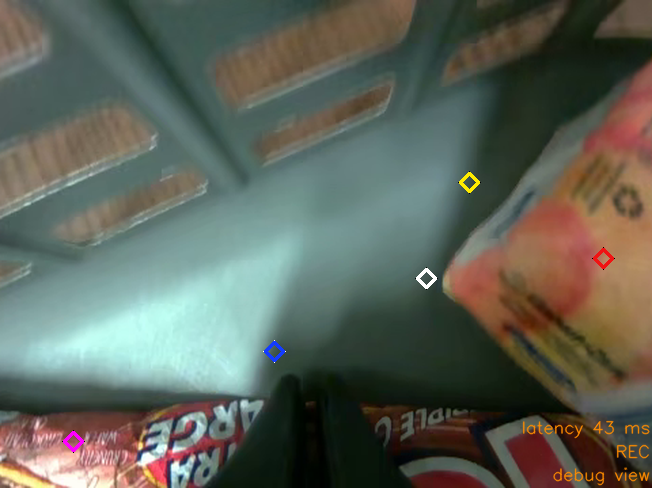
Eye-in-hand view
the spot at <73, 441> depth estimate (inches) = 2.9
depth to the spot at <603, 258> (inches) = 2.7
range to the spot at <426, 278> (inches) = 3.8
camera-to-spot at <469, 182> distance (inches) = 3.8
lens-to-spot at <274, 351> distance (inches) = 3.6
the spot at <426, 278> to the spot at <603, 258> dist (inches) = 1.4
